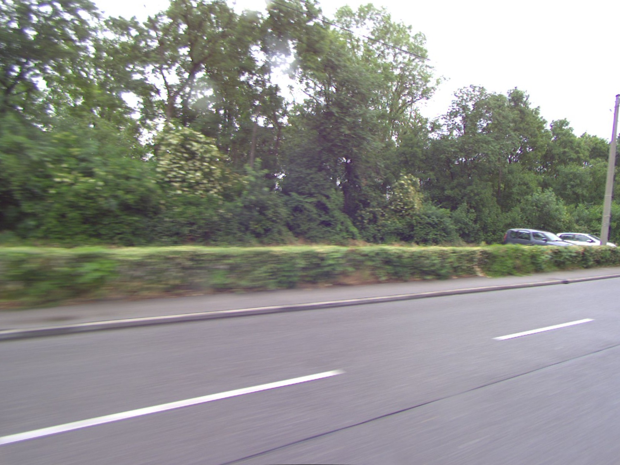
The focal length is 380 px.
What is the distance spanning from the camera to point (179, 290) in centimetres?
794

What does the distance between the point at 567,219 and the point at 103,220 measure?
3883 centimetres

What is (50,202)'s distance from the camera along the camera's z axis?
16.9 meters

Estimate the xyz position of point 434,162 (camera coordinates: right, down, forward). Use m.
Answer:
(13.14, -7.14, 40.30)

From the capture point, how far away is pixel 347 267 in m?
10.3

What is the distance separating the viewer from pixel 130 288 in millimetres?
7659

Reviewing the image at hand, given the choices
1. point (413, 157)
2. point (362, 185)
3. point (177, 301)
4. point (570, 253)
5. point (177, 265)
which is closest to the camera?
point (177, 301)

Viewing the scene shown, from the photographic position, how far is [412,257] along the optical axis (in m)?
11.7

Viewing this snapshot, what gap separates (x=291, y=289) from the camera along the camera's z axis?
9071 millimetres

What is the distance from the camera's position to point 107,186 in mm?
17878

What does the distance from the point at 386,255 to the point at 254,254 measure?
4.19 m

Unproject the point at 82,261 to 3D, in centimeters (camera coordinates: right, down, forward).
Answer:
(-415, 51, 699)

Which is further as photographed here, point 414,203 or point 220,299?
point 414,203

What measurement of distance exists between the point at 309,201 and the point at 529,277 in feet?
49.4

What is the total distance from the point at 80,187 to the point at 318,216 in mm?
13884

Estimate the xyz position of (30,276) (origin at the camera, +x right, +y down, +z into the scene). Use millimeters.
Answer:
(-4886, 747, 6691)

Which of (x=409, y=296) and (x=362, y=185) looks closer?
(x=409, y=296)

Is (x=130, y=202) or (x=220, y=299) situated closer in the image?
(x=220, y=299)

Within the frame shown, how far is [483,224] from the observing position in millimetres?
34931

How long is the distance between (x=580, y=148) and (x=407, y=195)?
28.3 metres

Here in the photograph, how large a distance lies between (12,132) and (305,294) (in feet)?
51.9

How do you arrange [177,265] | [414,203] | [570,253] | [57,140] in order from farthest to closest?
[414,203] > [57,140] > [570,253] > [177,265]

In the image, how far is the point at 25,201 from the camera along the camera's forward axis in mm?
16553
